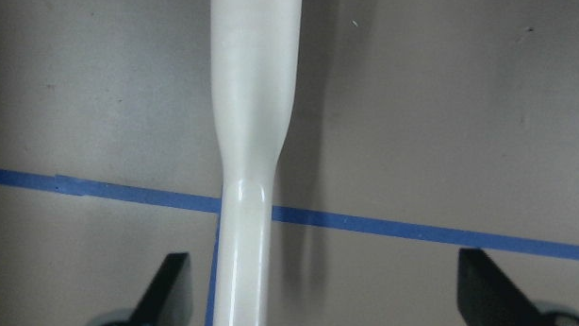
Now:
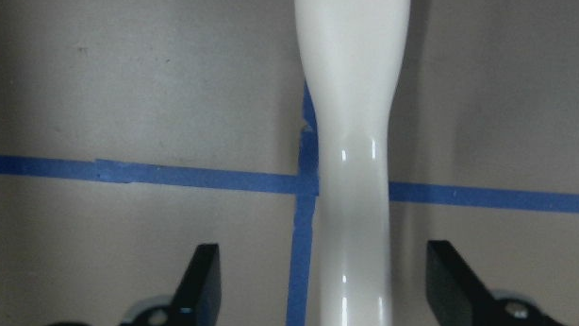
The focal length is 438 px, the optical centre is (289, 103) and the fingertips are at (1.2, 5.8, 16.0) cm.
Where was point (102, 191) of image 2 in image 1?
[59, 201]
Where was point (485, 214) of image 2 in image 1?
[371, 240]
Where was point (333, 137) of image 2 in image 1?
[232, 182]
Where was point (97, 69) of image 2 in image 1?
[62, 103]
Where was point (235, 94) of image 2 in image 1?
[173, 130]
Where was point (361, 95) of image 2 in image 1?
[255, 152]
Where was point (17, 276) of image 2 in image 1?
out of view
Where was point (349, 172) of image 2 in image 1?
[242, 211]
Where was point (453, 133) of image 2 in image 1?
[346, 172]
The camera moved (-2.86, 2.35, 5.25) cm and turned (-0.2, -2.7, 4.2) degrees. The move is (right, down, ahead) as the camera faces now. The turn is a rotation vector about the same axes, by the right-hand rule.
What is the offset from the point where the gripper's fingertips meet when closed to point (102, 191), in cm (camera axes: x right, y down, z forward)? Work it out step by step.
Match in image 1: (59, 201)
Lens distortion: small
With the camera's turn undone = (59, 201) rotated by (0.2, 2.7, -4.2) degrees = (92, 213)
Disparity in y = 213 − 191 = 22 px
Pixels from centre = 213 − 103 = 110 px
Depth = (focal length × move down − pixels from centre × move ahead) ÷ disparity = (438 × 2.35 − 110 × 5.25) ÷ 22 = (1029.3 − 577.5) ÷ 22 = 451.8 ÷ 22 = 20.5 cm
Right of the camera = (x − centre x) × depth ÷ focal length = (102 − 289) × 20.5 ÷ 438 = -8.8 cm
Down from the camera = (y − centre y) × depth ÷ focal length = (191 − 103) × 20.5 ÷ 438 = 4.1 cm
Offset = (right, down, depth) − fingertips = (-8.8, 4.1, 20.5) − (1.2, 5.8, 16.0) = (-10.0, -1.7, 4.5) cm
If I closed now, would that point be between the fingertips? no
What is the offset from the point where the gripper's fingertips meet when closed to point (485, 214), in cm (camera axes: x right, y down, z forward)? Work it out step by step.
Match in image 1: (371, 240)
Lens distortion: small
With the camera's turn undone = (371, 240) rotated by (0.2, 2.7, -4.2) degrees = (402, 233)
Disparity in x = 402 − 485 = -83 px
Pixels from centre = 402 − 289 = 113 px
Depth = (focal length × move right − pixels from centre × move ahead) ÷ disparity = (438 × (-2.86) − 113 × 5.25) ÷ (-83) = (-1252.68 − 593.25) ÷ (-83) = -1845.93 ÷ (-83) = 22.2 cm
Right of the camera = (x − centre x) × depth ÷ focal length = (485 − 289) × 22.2 ÷ 438 = 9.9 cm
Down from the camera = (y − centre y) × depth ÷ focal length = (214 − 103) × 22.2 ÷ 438 = 5.6 cm
Offset = (right, down, depth) − fingertips = (9.9, 5.6, 22.2) − (1.2, 5.8, 16.0) = (8.7, -0.2, 6.2) cm
If I closed now, would that point be between the fingertips? no
